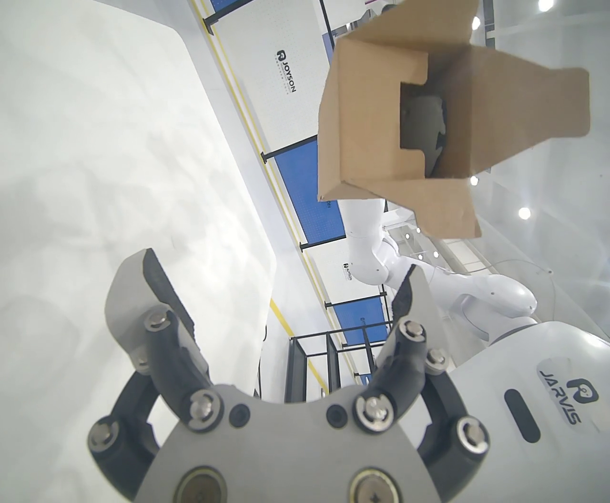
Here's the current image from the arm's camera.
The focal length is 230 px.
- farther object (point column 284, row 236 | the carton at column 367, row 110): point column 284, row 236
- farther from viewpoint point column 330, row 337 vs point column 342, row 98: point column 330, row 337
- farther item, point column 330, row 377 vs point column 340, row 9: point column 340, row 9
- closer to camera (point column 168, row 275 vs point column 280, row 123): point column 168, row 275
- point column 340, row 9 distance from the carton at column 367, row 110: 4.50 m
